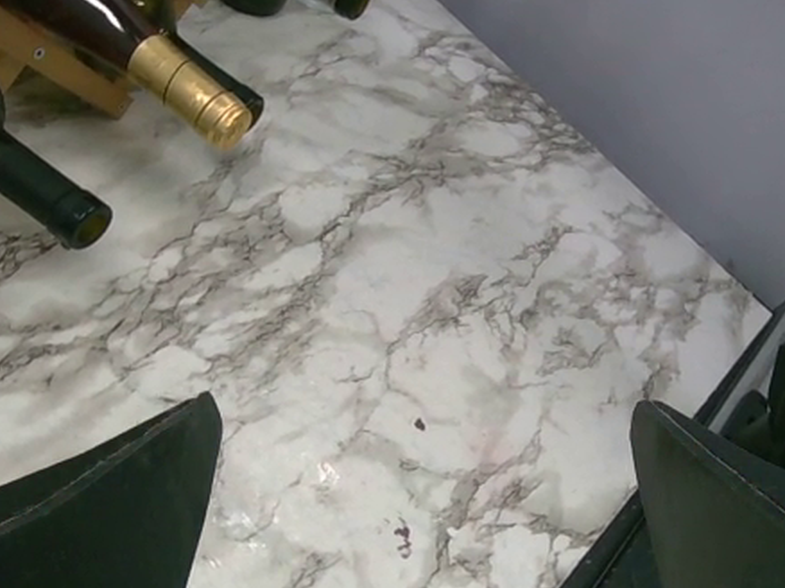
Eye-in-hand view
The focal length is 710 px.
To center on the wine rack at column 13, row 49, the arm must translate left.
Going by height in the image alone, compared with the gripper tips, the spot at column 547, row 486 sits lower.
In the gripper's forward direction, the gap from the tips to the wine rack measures 294 millimeters.
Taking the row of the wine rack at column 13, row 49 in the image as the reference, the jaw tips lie below it.
